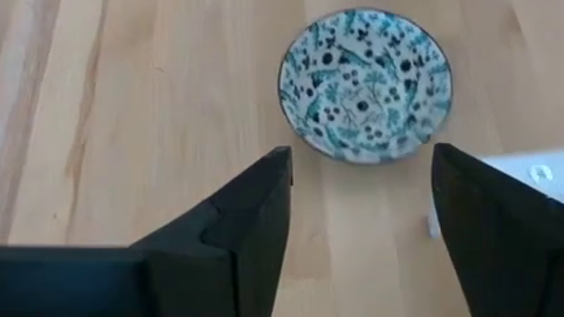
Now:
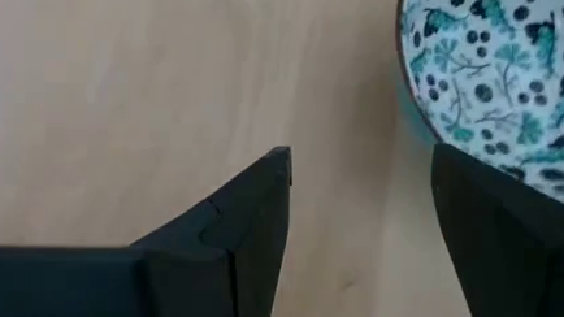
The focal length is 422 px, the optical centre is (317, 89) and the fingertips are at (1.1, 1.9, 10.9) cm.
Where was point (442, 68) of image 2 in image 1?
[333, 100]
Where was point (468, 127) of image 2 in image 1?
[356, 129]
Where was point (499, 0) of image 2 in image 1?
[353, 51]
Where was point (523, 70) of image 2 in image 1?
[383, 84]
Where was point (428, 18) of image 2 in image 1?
[313, 78]
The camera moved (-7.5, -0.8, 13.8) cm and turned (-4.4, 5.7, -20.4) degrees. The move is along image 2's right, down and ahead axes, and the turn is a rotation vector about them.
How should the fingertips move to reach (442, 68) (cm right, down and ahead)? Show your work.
Match in image 1: (333, 100)
Lens distortion: small
Without the rotation = (333, 100) rotated by (4.4, -5.7, 20.4) degrees = (293, 66)
Shift in x = 293 − 442 = -149 px
Pixels from centre = 293 − 317 = -24 px
Depth = (focal length × move right − pixels from centre × move ahead) ÷ shift = (422 × (-7.5) − (-24) × 13.8) ÷ (-149) = (-3165 − (-331.2)) ÷ (-149) = -2833.8 ÷ (-149) = 19.0 cm
Right of the camera = (x − centre x) × depth ÷ focal length = (442 − 317) × 19.0 ÷ 422 = 5.6 cm
Down from the camera = (y − centre y) × depth ÷ focal length = (68 − 89) × 19.0 ÷ 422 = -0.9 cm
Offset = (right, down, depth) − fingertips = (5.6, -0.9, 19.0) − (1.1, 1.9, 10.9) = (4.5, -2.8, 8.1) cm
Between the fingers? no
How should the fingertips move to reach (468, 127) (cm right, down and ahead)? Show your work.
Match in image 1: (356, 129)
Lens distortion: small
Without the rotation = (356, 129) rotated by (4.4, -5.7, 20.4) degrees = (304, 101)
Shift in x = 304 − 468 = -164 px
Pixels from centre = 304 − 317 = -13 px
Depth = (focal length × move right − pixels from centre × move ahead) ÷ shift = (422 × (-7.5) − (-13) × 13.8) ÷ (-164) = (-3165 − (-179.4)) ÷ (-164) = -2985.6 ÷ (-164) = 18.2 cm
Right of the camera = (x − centre x) × depth ÷ focal length = (468 − 317) × 18.2 ÷ 422 = 6.5 cm
Down from the camera = (y − centre y) × depth ÷ focal length = (127 − 89) × 18.2 ÷ 422 = 1.6 cm
Offset = (right, down, depth) − fingertips = (6.5, 1.6, 18.2) − (1.1, 1.9, 10.9) = (5.4, -0.3, 7.3) cm
Between the fingers? no
